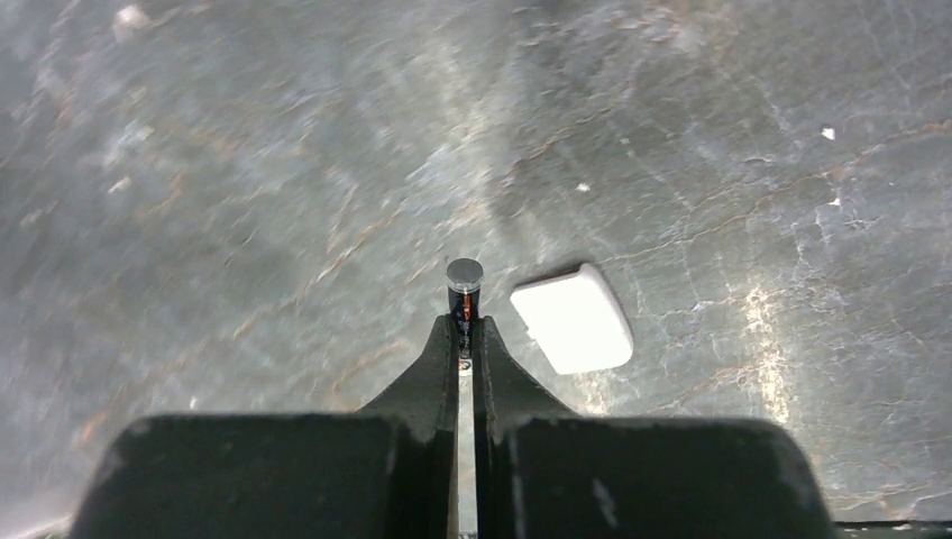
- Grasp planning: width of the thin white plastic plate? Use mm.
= 38
